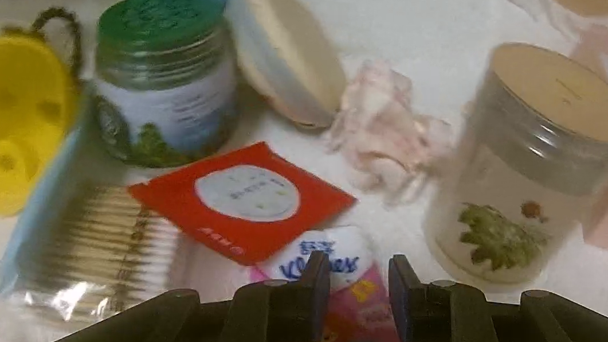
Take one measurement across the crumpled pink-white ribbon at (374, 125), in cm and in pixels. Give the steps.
Actual size ≈ 6.3 cm
Endpoints: (341, 99), (430, 171)
Apparent size = √((430 − 341)² + (171 − 99)²) = 114 px
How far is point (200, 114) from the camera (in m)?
0.20
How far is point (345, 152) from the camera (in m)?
0.23
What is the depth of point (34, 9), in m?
0.27
